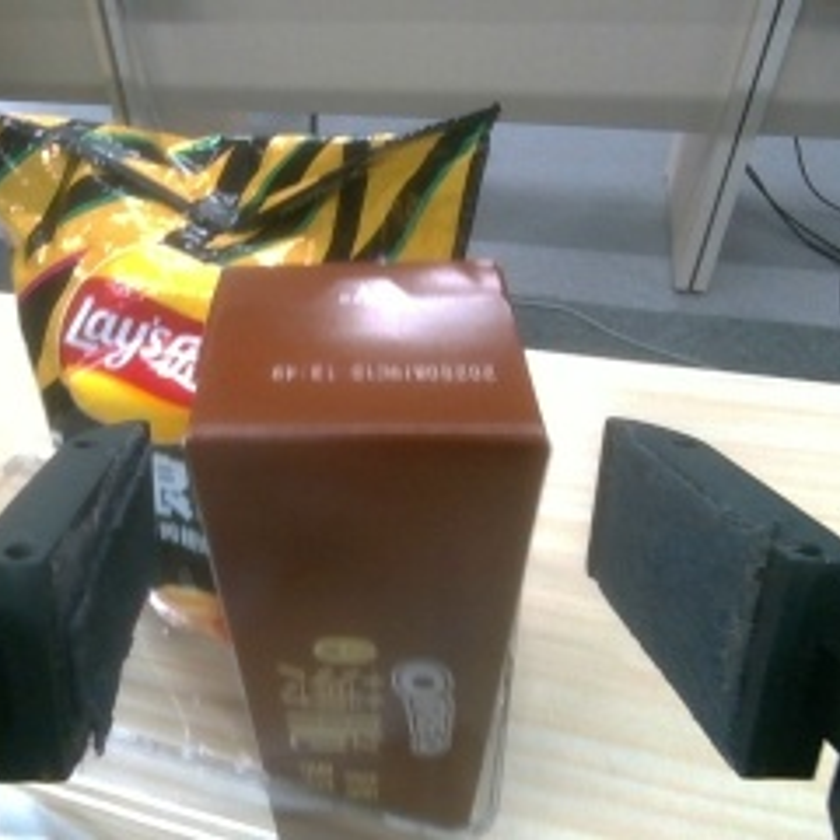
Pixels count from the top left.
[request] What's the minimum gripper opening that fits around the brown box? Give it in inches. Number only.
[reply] 2.0
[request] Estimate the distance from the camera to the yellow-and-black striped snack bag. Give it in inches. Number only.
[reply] 8.0
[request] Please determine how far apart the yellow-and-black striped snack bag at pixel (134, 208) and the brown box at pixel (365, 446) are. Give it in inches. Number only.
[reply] 4.9
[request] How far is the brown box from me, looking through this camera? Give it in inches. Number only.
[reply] 4.2
